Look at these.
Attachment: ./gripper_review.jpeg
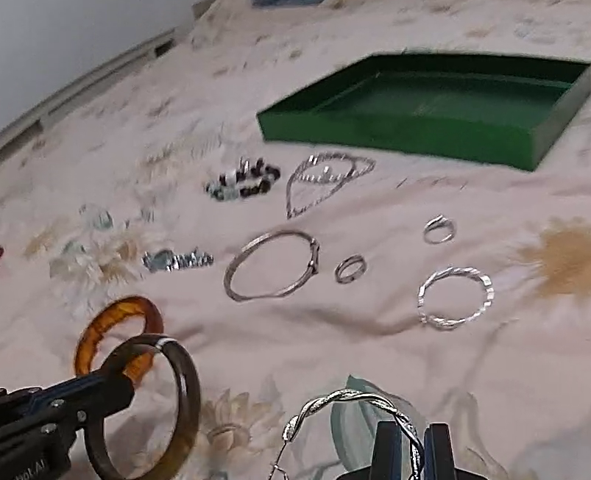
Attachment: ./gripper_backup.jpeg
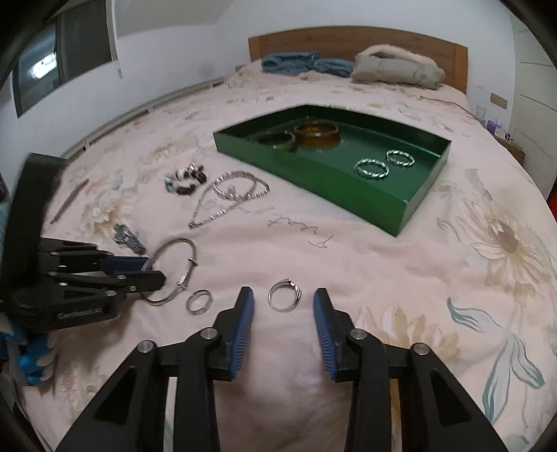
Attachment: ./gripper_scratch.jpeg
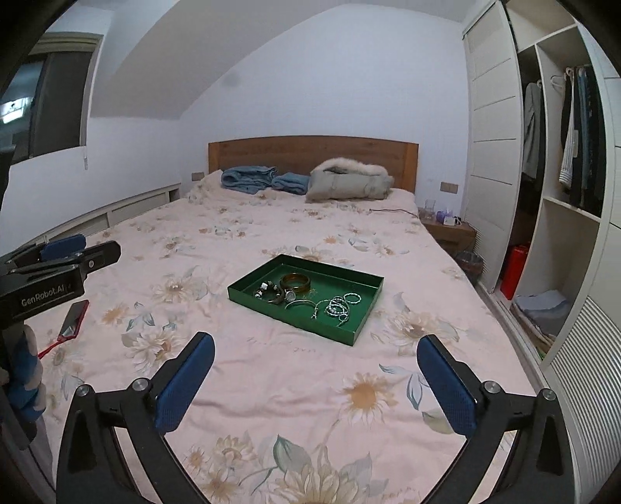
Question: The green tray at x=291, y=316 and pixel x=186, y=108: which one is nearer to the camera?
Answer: The green tray at x=291, y=316.

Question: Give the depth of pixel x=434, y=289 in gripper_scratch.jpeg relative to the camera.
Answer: About 57.0 cm.

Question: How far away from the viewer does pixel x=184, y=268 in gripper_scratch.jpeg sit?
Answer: About 64.1 cm.

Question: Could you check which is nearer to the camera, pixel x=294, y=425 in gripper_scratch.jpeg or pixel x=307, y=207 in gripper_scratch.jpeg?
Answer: Pixel x=294, y=425 in gripper_scratch.jpeg.

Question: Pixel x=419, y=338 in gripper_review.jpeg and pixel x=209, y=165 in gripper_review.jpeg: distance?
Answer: About 34.3 cm.

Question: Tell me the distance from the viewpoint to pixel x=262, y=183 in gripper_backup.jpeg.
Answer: About 22.2 cm.

